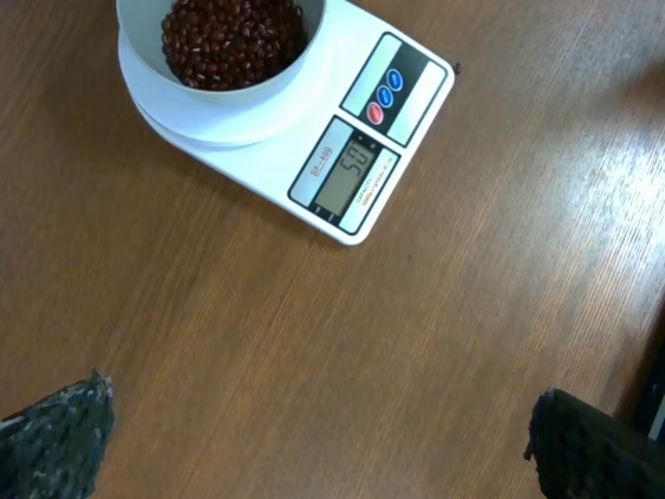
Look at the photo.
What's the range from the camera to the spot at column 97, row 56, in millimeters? It's 340 mm away.
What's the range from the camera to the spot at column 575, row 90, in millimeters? It's 347 mm away.
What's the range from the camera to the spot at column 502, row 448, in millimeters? It's 315 mm away.
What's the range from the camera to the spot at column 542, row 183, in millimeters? It's 337 mm away.
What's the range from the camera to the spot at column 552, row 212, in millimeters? It's 335 mm away.
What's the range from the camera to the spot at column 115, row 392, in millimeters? It's 311 mm away.
